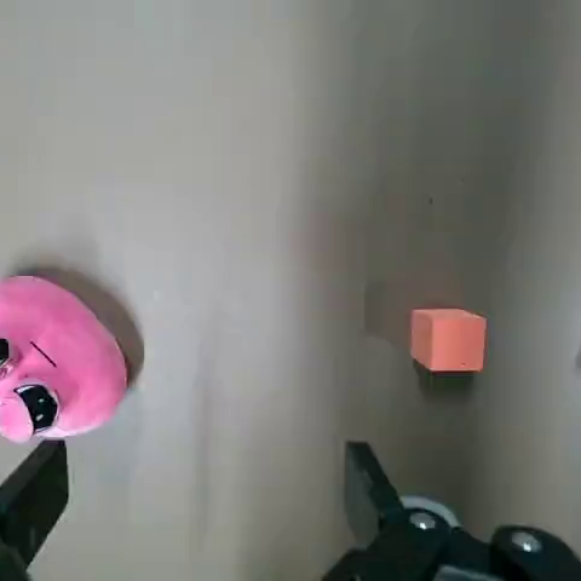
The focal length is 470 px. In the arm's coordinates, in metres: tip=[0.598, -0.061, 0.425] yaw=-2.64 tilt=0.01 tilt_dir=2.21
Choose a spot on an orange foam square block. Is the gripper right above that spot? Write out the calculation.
Orange foam square block: pixel (447, 335)
Where the gripper would land: (232, 291)
Offset right in the image ≈ 0.243 m
Offset up in the image ≈ -0.044 m
Image right, in the arm's axes = (cos(yaw), sin(yaw)) = (cos(-2.64), sin(-2.64)) = (-0.877, -0.481)
Image up, in the arm's axes = (-sin(yaw), cos(yaw)) = (0.481, -0.877)
Move = offset right × image right + offset up × image up = 0.243 × (-0.877, -0.481) + (-0.044) × (0.481, -0.877) = (-0.234, -0.078) m
New position = tip + move = (0.598, -0.061) + (-0.234, -0.078) = (0.364, -0.139) m
Length of the move = √((-0.234)² + (-0.078)²) = 0.247 m
Lined up (within 0.02 m)? 0.247 ≥ 0.02, so no
